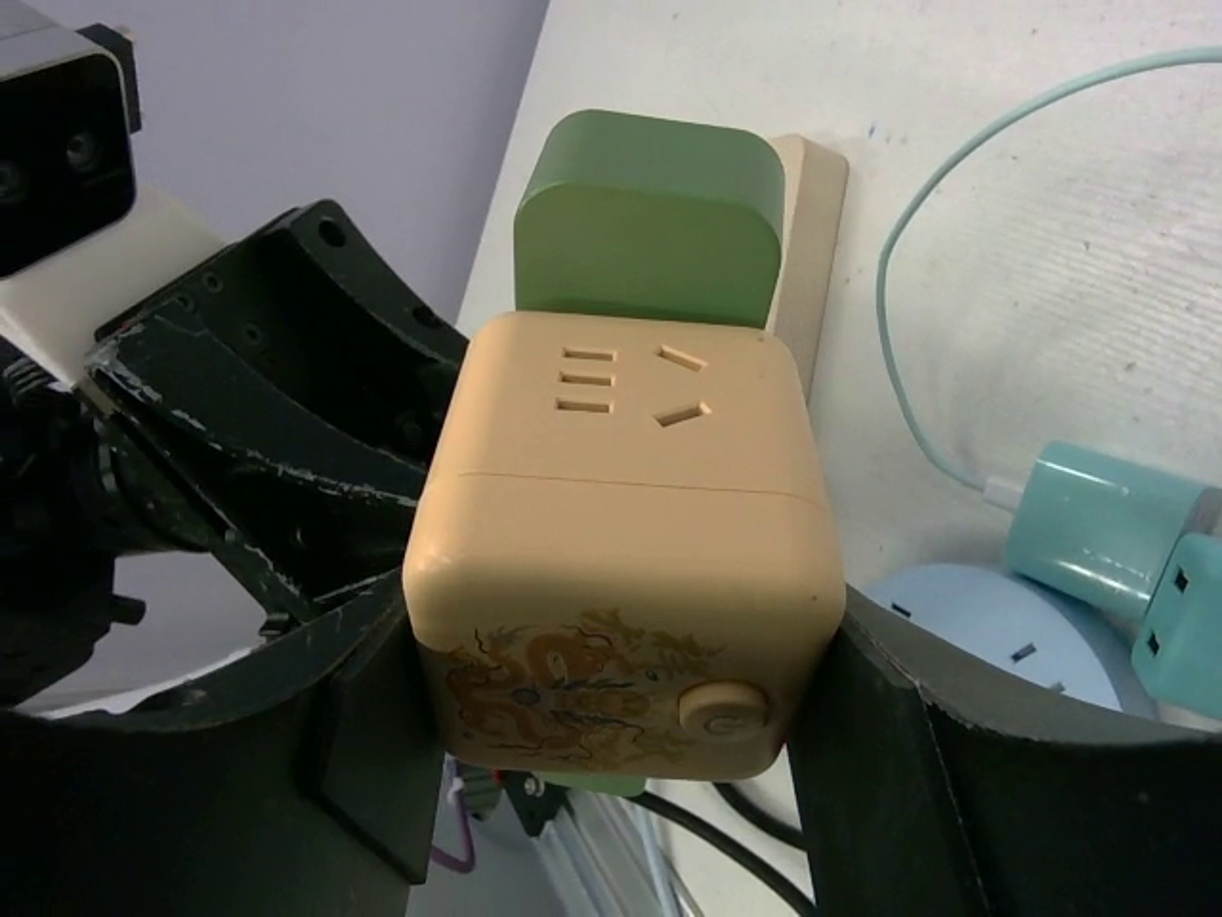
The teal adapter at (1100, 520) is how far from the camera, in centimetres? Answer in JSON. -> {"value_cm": 20.9}
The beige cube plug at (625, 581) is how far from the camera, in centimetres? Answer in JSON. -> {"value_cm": 9.0}
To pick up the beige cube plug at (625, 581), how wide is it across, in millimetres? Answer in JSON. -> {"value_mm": 54}
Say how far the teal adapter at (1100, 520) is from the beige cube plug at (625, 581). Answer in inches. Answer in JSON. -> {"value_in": 7.0}
